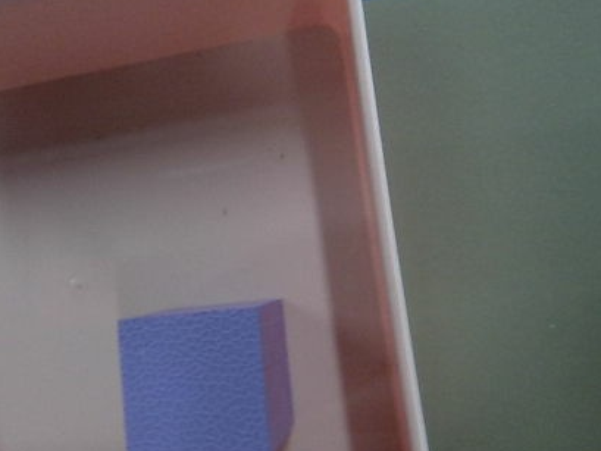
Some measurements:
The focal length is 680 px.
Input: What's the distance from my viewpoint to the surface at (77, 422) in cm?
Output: 34.5 cm
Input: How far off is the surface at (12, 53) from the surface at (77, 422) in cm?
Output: 18.6 cm
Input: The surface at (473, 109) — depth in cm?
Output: 32.8 cm
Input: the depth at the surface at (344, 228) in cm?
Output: 33.0 cm
